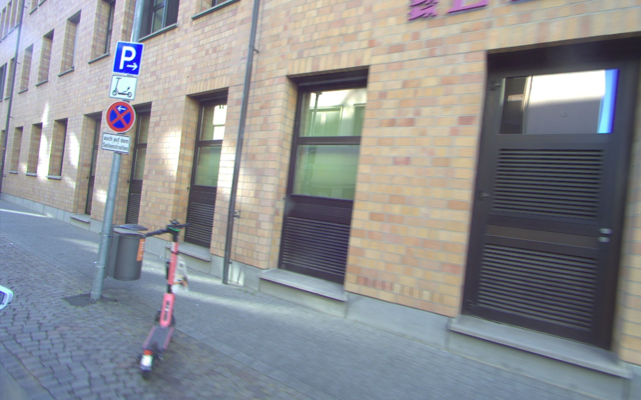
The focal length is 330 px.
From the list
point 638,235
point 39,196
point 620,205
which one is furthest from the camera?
point 39,196

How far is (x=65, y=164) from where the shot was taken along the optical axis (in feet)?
37.6

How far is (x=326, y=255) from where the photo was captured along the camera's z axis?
208 inches

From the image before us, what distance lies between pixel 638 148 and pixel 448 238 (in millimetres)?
2061

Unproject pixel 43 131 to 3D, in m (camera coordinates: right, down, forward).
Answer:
(-11.29, -3.01, 13.34)

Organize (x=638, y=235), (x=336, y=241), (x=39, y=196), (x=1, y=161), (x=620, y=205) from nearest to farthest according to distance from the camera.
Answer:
(x=638, y=235), (x=620, y=205), (x=336, y=241), (x=39, y=196), (x=1, y=161)

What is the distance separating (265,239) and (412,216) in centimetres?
247

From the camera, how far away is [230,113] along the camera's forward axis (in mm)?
6257

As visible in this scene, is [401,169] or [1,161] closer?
[401,169]

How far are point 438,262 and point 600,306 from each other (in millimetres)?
1686

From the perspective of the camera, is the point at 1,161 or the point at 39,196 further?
the point at 1,161

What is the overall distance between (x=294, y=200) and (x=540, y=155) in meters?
3.56

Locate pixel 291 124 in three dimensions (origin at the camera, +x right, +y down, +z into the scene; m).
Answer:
(-0.52, -1.41, 5.73)

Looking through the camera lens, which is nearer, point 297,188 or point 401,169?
point 401,169

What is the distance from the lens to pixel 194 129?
746 centimetres

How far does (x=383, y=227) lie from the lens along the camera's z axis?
4463 millimetres

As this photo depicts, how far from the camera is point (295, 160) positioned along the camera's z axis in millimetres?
5745

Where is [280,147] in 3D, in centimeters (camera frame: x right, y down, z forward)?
(-69, -100, 553)

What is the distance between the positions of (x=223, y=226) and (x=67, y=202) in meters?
8.41

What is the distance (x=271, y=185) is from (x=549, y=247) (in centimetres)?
395

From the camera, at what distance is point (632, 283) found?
10.4ft

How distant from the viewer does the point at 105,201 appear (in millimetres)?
9331

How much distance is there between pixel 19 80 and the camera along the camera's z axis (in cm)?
1624
